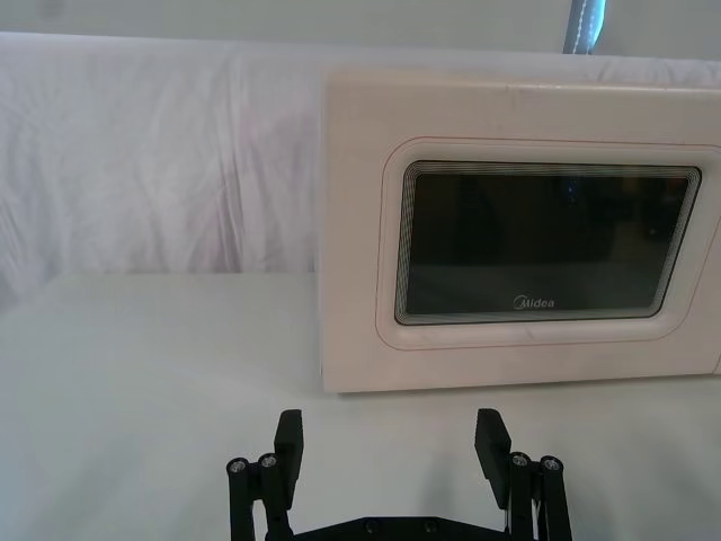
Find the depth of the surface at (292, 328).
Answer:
About 48.6 centimeters.
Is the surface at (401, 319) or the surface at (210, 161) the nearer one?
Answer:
The surface at (401, 319).
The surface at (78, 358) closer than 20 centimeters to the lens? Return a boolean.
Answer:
False
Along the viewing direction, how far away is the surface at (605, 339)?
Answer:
About 37.0 centimeters.
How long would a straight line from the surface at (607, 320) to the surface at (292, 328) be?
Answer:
About 30.5 centimeters.
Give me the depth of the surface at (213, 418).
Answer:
About 35.1 centimeters.
